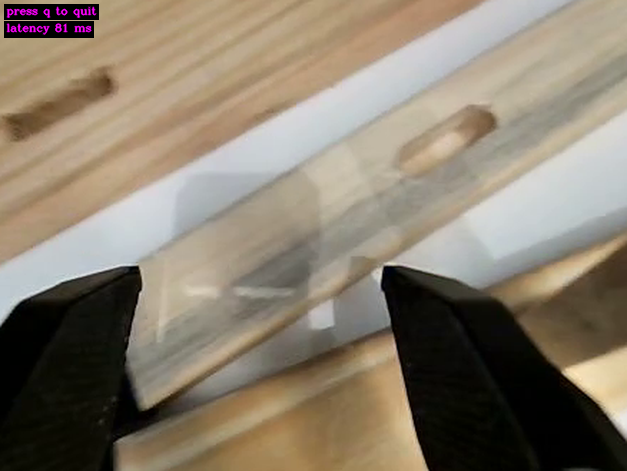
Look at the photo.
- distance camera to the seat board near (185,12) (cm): 14
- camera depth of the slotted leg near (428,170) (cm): 13
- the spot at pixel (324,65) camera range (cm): 14
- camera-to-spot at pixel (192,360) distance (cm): 11
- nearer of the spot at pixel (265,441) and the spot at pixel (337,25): spot at pixel (265,441)
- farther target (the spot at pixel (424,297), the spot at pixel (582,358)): spot at pixel (582,358)
